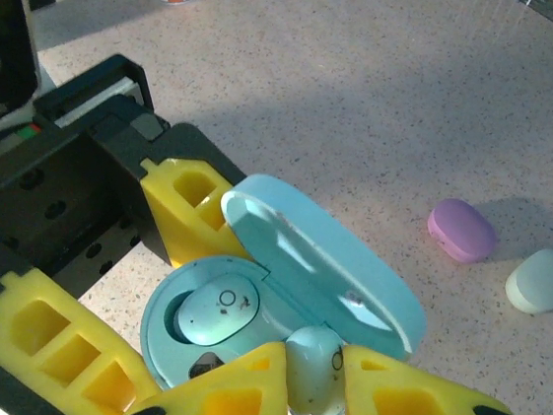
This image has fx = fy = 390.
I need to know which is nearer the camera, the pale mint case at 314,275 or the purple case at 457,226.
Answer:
the pale mint case
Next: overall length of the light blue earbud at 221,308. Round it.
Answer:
0.02 metres
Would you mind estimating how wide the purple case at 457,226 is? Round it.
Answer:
0.06 metres
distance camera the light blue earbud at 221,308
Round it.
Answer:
0.10 metres
